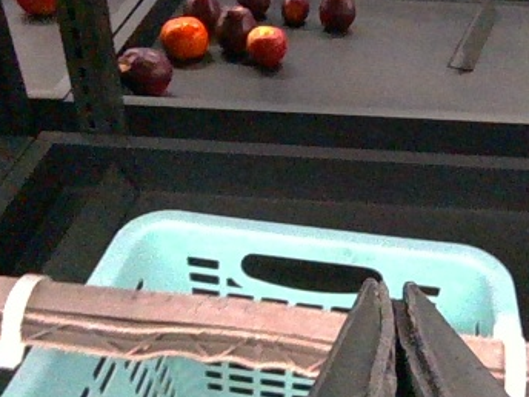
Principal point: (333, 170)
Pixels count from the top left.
> camera frame is x right, y down, z forward. where is the red apple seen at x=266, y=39, in cm?
(-12.2, -23.8, 113.0)
